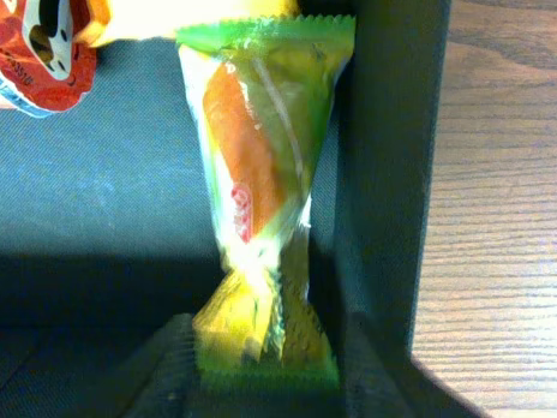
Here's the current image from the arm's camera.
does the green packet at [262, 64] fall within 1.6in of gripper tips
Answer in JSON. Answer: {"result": false}
